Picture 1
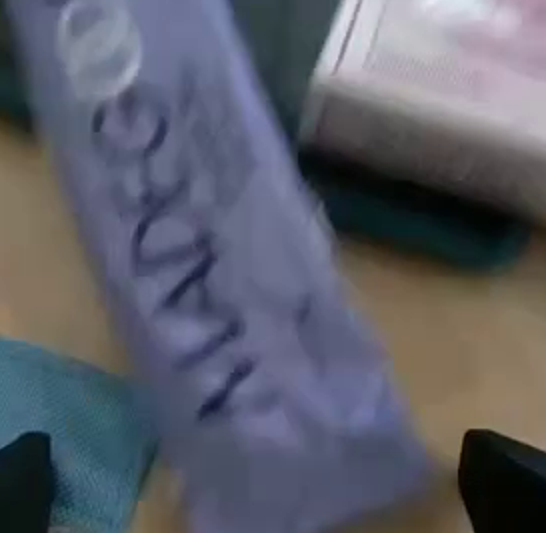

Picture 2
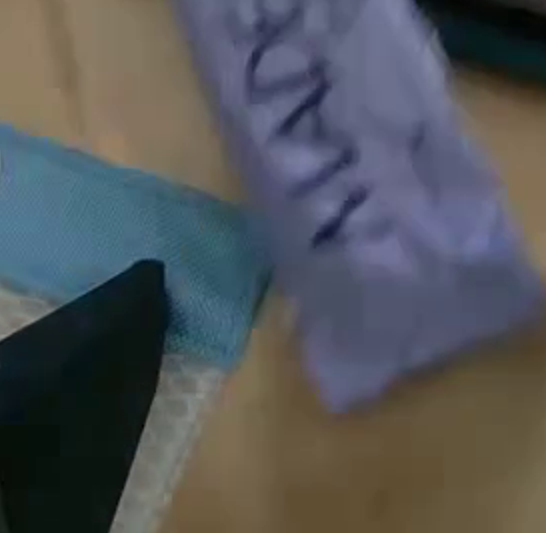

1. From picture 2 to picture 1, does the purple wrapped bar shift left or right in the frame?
left
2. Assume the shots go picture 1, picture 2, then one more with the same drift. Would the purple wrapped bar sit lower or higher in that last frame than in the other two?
higher
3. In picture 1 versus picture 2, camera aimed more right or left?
right
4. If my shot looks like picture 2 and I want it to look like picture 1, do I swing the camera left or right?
right
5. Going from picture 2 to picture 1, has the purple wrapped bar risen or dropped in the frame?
dropped
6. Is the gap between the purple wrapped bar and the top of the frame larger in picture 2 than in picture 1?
no
